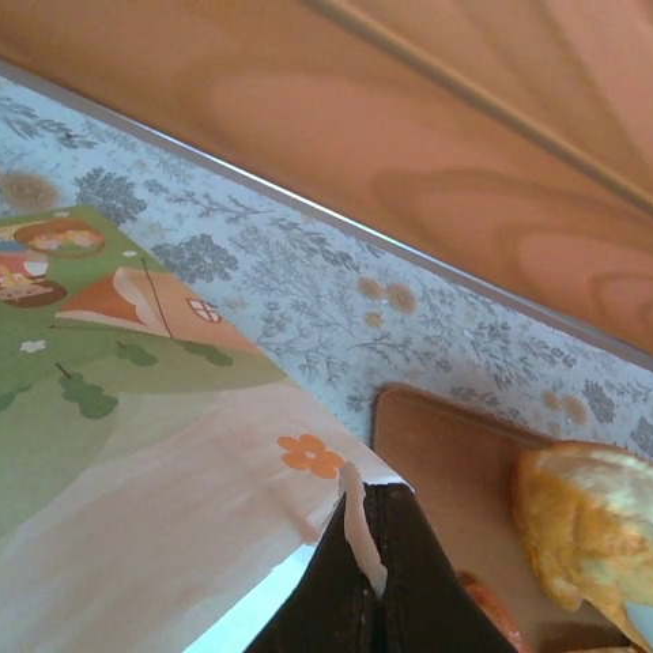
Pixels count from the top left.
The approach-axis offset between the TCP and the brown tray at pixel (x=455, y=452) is 33.1 cm.
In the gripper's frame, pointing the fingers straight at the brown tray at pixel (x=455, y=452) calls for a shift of 7.9 cm to the right and 26.2 cm down.
